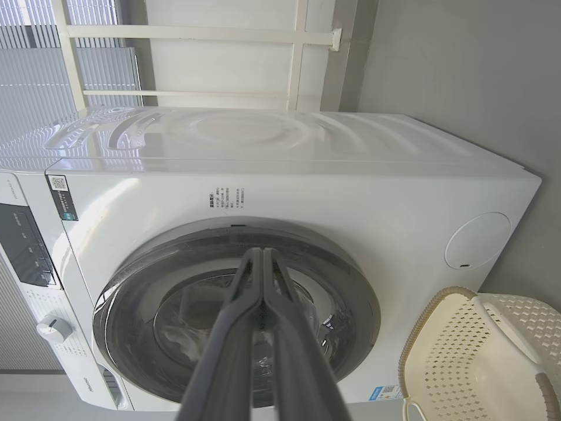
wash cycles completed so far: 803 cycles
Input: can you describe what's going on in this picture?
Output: a gripper is pointing at the round door of a front-loading washing machine, and the whole view is turned on its side. there's a cream plastic basket with holes in it near the machine, and a pale frame and some blinds on the other side.
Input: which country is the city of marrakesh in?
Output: morocco
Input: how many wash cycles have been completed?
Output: 803 cycles
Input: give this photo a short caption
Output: gripper facing a front-load washer
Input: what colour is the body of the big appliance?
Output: it's white.
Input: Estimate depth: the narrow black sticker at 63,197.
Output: Approx. 0.344 m
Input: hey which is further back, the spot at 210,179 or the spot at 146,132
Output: The spot at 146,132
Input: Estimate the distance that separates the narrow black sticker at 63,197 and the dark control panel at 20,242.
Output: Approx. 0.124 m
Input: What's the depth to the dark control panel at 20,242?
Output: Approx. 0.378 m
